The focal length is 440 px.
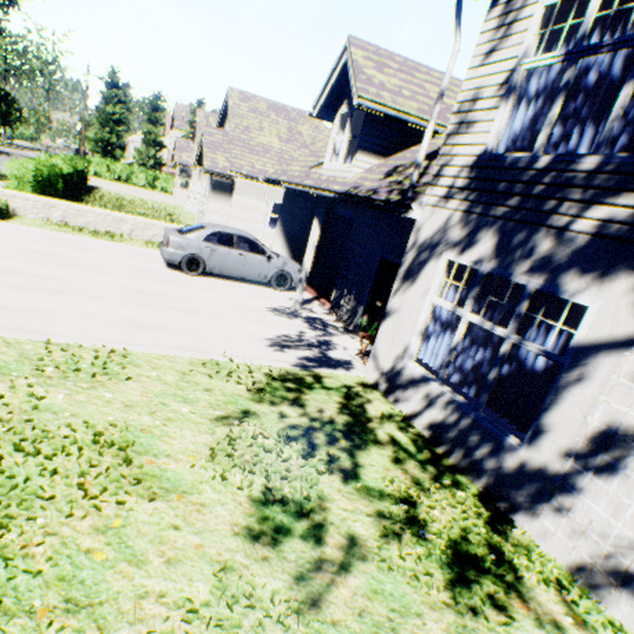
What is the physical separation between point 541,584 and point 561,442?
1595mm

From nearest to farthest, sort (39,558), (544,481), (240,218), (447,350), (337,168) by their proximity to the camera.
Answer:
(39,558), (544,481), (447,350), (337,168), (240,218)

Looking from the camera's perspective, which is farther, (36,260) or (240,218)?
(240,218)

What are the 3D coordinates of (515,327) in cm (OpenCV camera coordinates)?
(264, 18, 631)

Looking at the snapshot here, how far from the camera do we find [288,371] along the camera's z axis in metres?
8.54

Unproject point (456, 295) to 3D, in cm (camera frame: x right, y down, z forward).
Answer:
(229, -32, 781)

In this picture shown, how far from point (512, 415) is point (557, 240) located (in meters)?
2.37

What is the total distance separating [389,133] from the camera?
12007mm

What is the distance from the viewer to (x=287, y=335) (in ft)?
35.0

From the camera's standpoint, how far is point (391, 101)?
11.4 meters

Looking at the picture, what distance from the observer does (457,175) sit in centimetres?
791

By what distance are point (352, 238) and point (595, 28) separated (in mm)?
7795

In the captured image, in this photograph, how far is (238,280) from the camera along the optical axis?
50.0ft

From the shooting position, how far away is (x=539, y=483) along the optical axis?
5.52 m

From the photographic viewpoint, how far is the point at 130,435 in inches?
202

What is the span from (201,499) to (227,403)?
2.27 meters

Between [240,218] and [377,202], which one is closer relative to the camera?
[377,202]

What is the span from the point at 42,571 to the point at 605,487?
17.9ft

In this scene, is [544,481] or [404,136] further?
[404,136]

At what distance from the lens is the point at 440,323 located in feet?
26.5

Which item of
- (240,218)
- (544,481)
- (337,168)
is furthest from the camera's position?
(240,218)

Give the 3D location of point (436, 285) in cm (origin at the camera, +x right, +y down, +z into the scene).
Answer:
(200, -49, 792)

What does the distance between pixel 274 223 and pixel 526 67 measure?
128ft
